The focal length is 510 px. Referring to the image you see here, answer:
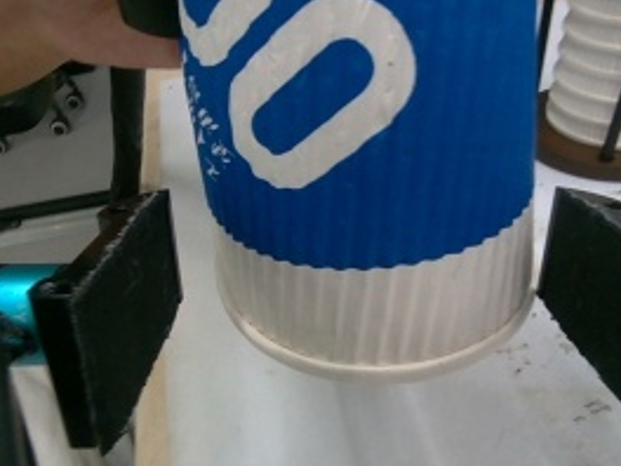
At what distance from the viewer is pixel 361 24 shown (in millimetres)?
81

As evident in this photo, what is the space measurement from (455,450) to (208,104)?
0.153 metres

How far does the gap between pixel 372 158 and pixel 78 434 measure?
2.48 inches

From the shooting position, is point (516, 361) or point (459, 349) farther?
point (516, 361)

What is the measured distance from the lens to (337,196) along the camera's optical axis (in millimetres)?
93

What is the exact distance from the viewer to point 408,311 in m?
0.100

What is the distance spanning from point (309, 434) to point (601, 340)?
13.2cm

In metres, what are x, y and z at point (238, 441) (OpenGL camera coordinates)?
(-0.028, -0.081, -0.197)

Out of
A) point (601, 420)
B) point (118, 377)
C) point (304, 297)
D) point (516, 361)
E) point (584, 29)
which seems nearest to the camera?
point (118, 377)

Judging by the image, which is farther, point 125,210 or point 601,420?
point 601,420

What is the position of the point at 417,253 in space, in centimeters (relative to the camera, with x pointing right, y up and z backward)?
(2.0, -0.4, -9.5)

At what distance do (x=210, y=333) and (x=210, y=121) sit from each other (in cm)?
16.0

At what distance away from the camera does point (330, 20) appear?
0.268ft

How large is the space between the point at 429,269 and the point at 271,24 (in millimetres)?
51

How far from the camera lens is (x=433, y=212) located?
92mm

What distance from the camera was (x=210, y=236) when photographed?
297 millimetres

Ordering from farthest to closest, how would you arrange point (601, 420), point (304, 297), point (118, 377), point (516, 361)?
point (516, 361) > point (601, 420) > point (304, 297) > point (118, 377)

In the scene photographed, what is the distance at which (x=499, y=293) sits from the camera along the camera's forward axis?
105mm

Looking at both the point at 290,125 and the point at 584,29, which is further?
the point at 584,29

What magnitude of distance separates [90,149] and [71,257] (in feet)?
1.826

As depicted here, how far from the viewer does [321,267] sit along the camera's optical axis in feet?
0.325

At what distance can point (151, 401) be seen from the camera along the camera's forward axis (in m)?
0.215

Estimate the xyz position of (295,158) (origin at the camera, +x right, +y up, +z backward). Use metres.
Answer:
(-0.003, 0.013, -0.092)
